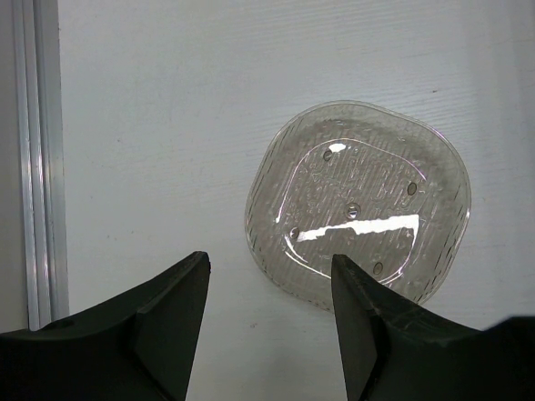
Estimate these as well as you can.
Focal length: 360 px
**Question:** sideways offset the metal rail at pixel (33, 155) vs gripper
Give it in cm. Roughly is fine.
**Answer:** left 23 cm

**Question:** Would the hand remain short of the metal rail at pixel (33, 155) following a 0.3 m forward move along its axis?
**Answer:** no

